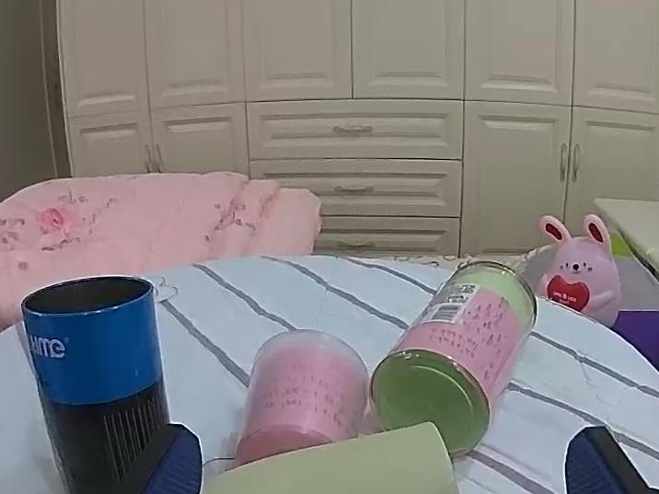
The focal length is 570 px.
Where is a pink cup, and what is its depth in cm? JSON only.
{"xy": [306, 388], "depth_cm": 26.1}
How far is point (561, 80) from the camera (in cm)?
187.2
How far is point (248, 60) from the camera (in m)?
1.892
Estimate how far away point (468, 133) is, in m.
1.970
